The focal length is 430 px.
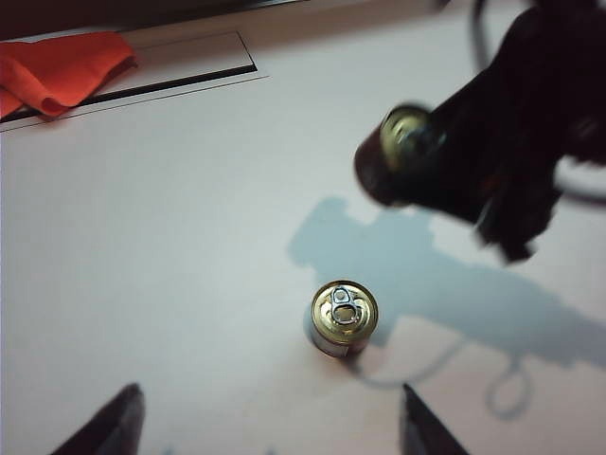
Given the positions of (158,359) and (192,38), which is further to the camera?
(192,38)

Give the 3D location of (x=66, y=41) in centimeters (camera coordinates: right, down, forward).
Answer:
(-31.4, -24.1, 55.5)

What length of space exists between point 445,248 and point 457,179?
236 millimetres

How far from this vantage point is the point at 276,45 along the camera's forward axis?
603mm

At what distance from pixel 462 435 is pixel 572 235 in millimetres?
239

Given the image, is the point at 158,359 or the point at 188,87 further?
the point at 188,87

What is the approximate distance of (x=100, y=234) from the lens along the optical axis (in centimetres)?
41.9

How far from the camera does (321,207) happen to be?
0.449 metres

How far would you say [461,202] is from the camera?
20.5cm

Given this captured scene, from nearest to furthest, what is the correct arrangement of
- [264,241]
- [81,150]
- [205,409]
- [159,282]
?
[205,409] → [159,282] → [264,241] → [81,150]

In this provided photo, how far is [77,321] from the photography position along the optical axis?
0.370 meters

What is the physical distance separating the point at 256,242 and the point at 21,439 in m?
0.239

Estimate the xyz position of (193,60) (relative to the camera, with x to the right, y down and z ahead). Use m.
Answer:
(-0.157, -0.225, 0.576)

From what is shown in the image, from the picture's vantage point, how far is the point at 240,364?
1.164 ft

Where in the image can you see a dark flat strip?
[169,84]

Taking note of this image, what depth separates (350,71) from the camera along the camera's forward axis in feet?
1.891

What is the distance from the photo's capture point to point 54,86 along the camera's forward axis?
511 millimetres

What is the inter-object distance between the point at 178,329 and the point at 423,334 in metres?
0.212
